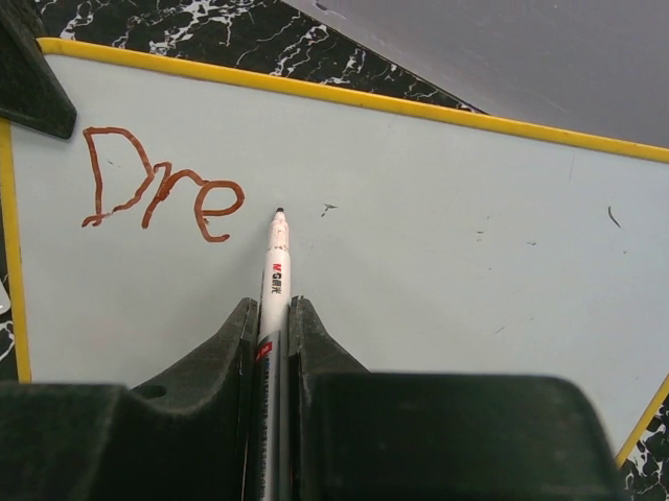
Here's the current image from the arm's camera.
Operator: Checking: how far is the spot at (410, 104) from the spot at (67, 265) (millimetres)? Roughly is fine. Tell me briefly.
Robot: Just about 168 mm.
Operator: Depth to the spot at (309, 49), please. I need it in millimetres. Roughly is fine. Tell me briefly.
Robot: It's about 555 mm away.
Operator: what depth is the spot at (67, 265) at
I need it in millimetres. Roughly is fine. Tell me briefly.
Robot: Around 198 mm.
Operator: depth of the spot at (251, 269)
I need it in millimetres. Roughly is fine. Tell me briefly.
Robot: About 210 mm from the camera.
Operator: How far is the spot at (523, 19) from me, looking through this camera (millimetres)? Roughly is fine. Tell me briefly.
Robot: It's 511 mm away.
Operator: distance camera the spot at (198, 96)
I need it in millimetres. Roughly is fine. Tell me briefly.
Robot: Maybe 176 mm.
